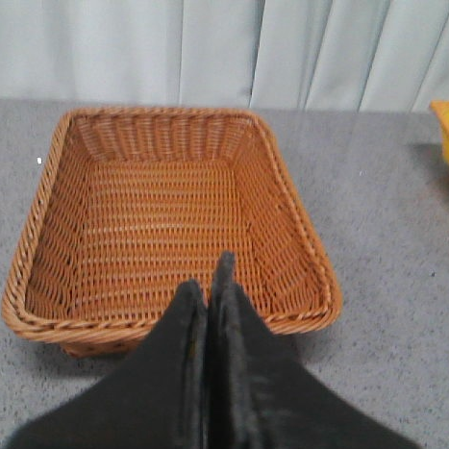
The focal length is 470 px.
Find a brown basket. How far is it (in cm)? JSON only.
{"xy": [148, 191], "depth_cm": 53.9}
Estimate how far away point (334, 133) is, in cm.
72.0
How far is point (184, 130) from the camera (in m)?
0.59
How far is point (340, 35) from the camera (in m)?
0.72
